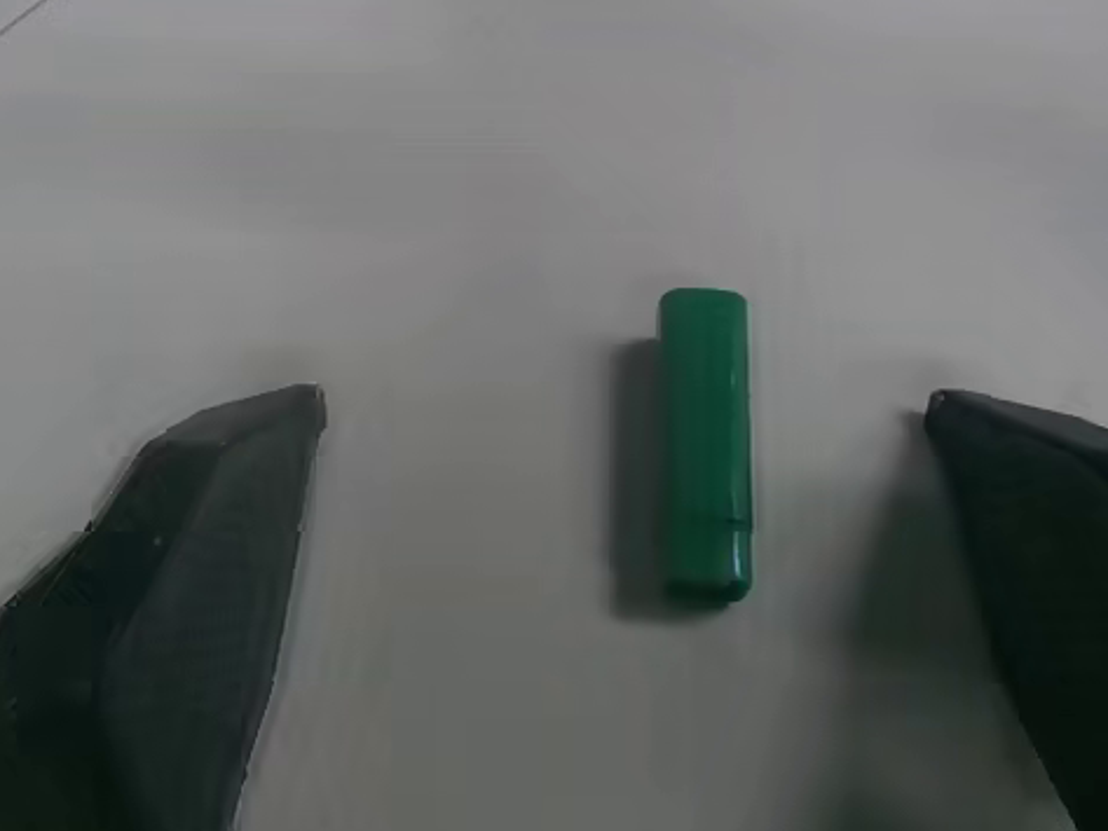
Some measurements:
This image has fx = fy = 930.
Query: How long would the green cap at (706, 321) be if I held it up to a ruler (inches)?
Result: 1.2in
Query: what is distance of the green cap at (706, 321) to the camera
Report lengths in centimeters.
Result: 9.4cm
